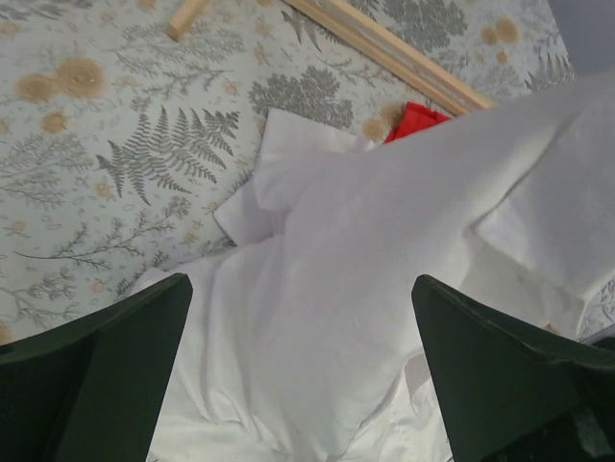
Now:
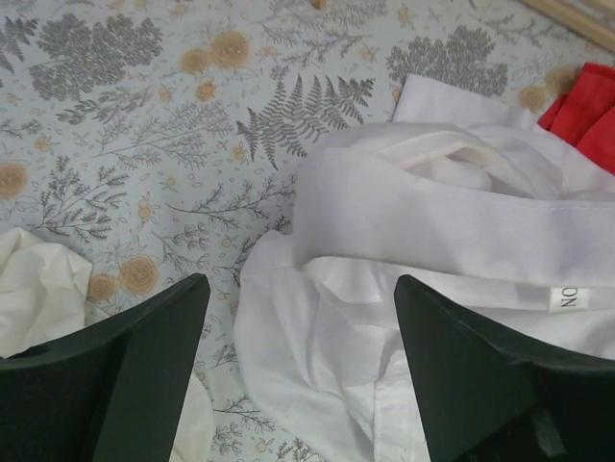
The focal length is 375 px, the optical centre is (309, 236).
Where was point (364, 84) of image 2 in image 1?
[230, 116]
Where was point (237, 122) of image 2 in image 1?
[98, 156]
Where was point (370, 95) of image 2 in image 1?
[236, 127]
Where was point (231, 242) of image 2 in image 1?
[103, 285]
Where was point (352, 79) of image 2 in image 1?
[217, 111]
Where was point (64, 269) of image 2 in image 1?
out of view
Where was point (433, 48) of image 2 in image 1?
[289, 84]
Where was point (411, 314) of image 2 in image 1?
on the gripper
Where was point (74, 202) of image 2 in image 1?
out of view
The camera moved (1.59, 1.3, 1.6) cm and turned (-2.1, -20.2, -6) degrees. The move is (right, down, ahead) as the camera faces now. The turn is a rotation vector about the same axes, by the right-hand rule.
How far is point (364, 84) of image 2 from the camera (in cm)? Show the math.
In image 1: (230, 116)
Lens distortion: small
Without the rotation = (230, 116) rotated by (2.1, 20.2, 6) degrees = (377, 101)
Parallax in y = 101 - 84 = 17 px
Pixels from centre = 101 - 236 = -135 px
Depth = (focal length * move down - pixels from centre * move ahead) / parallax = (375 * 1.3 - (-135) * 1.6) / 17 = (487.5 - (-216)) / 17 = 703.5 / 17 = 41.4 cm
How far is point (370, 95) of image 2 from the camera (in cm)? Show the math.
In image 1: (236, 127)
Lens distortion: small
Without the rotation = (236, 127) rotated by (2.1, 20.2, 6) degrees = (382, 112)
Parallax in y = 112 - 95 = 17 px
Pixels from centre = 112 - 236 = -124 px
Depth = (focal length * move down - pixels from centre * move ahead) / parallax = (375 * 1.3 - (-124) * 1.6) / 17 = (487.5 - (-198.4)) / 17 = 685.9 / 17 = 40.3 cm
